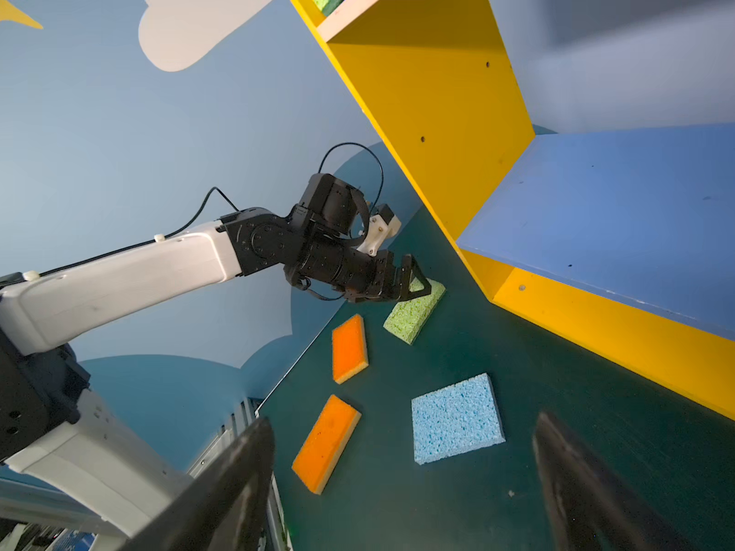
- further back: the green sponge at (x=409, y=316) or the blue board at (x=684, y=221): green sponge
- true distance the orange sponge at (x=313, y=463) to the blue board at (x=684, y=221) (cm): 54.7
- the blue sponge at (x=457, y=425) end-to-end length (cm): 12.0
